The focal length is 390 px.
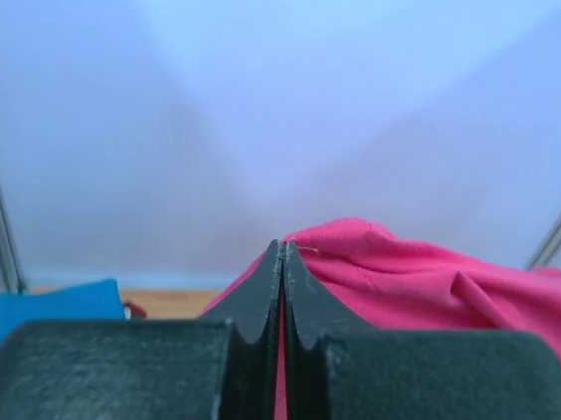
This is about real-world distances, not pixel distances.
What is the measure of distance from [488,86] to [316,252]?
0.68 meters

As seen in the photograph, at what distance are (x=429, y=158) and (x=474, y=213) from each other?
205 millimetres

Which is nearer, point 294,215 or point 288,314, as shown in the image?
point 288,314

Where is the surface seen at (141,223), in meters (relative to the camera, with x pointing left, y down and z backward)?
(0.264, 0.026, -0.740)

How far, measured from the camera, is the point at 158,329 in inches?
1.32

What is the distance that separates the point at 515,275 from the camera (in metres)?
0.19

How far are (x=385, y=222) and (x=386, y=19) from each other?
0.41 m

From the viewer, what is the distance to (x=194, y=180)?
2.316ft

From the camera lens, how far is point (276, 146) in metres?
0.69

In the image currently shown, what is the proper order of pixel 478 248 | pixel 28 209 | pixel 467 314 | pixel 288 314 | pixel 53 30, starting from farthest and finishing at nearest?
pixel 478 248 → pixel 28 209 → pixel 53 30 → pixel 467 314 → pixel 288 314

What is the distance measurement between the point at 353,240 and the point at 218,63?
510mm

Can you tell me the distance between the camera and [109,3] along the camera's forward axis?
0.53m

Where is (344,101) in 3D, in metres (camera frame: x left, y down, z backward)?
(-0.111, -0.188, -0.666)

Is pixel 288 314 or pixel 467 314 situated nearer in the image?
pixel 288 314

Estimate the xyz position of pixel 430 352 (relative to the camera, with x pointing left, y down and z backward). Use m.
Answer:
(-0.012, 0.012, -0.032)

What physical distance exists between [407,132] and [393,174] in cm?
8.9

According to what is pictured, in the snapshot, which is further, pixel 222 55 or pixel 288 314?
pixel 222 55

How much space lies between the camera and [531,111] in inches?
28.85

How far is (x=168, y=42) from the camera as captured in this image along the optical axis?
0.57m

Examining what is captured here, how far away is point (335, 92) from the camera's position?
65.4 centimetres

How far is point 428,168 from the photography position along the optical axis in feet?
2.52

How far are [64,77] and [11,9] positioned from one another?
0.335ft

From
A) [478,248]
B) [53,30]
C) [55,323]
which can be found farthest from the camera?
[478,248]
